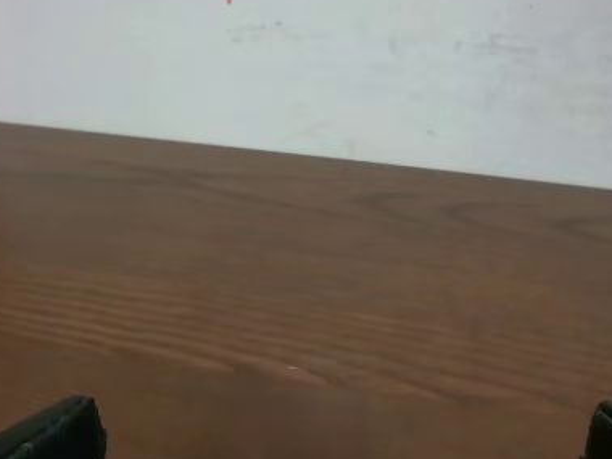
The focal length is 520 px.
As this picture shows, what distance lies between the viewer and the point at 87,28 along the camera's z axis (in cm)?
60.1

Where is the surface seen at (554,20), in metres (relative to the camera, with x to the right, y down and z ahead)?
(0.253, -0.212, 0.517)

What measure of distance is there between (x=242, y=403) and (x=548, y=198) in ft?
1.360

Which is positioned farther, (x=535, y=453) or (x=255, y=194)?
(x=255, y=194)

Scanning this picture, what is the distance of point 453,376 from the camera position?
32.8 cm

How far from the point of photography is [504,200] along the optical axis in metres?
0.548

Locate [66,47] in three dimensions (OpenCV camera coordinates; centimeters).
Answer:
(-27.1, -20.7, 61.6)

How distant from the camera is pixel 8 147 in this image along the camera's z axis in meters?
0.613

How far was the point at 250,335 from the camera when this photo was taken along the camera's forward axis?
1.171ft

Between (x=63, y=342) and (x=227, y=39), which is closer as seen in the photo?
(x=63, y=342)

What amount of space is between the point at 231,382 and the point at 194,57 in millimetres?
406

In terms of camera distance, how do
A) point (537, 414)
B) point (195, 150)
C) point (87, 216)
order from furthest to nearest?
point (195, 150) → point (87, 216) → point (537, 414)

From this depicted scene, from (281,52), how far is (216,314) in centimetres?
32.8

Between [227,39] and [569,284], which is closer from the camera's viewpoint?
[569,284]

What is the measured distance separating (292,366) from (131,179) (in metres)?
0.312

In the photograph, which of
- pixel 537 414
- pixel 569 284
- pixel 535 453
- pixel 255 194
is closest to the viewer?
pixel 535 453

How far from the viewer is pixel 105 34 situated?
1.972ft

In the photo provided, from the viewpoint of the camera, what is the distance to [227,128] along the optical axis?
0.634 metres

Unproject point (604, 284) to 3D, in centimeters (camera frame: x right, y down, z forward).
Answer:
(25.1, 4.6, 42.0)

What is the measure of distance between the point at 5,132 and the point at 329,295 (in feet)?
1.584

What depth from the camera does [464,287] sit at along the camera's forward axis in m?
0.410

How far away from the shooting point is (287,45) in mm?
574

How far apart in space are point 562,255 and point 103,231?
40.9cm
